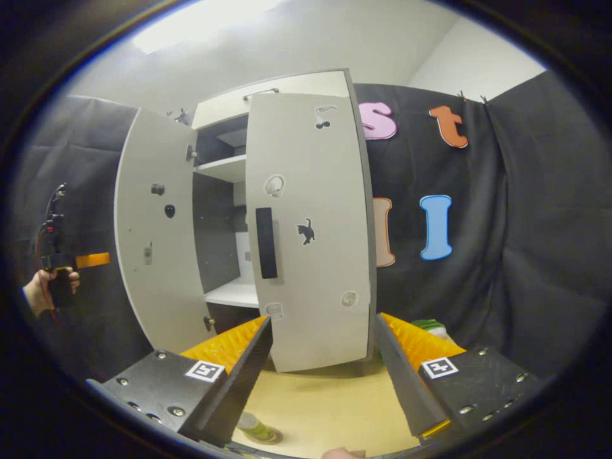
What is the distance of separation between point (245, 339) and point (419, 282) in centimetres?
93.6

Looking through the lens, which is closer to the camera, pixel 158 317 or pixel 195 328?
pixel 158 317

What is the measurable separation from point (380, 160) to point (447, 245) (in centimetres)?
53.7

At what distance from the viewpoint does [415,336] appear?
98 mm

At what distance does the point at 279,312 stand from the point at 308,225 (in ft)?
0.838

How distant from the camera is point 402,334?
0.105 meters

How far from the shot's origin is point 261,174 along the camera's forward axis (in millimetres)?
449

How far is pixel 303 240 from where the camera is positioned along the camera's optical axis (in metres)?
0.471

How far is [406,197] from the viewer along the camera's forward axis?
807 mm

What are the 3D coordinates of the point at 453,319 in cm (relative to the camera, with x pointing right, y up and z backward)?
(79.8, -55.6, -80.5)

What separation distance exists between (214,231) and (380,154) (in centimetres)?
78.6

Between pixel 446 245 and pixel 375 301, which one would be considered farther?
pixel 446 245

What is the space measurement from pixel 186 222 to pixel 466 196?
3.863ft

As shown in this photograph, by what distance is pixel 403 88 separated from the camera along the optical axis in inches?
29.74

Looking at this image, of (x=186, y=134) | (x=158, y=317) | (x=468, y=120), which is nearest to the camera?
(x=158, y=317)

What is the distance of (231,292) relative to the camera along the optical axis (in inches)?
27.28

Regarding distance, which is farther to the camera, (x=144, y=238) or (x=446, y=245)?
(x=446, y=245)

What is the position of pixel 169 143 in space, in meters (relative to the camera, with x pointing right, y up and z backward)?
(-0.441, 0.313, -0.493)

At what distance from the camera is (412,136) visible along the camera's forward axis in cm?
77.6

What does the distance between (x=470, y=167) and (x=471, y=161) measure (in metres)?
0.039

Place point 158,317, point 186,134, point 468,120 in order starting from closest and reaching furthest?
point 158,317 < point 186,134 < point 468,120

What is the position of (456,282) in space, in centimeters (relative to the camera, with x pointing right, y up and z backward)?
(74.3, -29.8, -78.7)

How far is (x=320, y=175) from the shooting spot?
0.459 meters
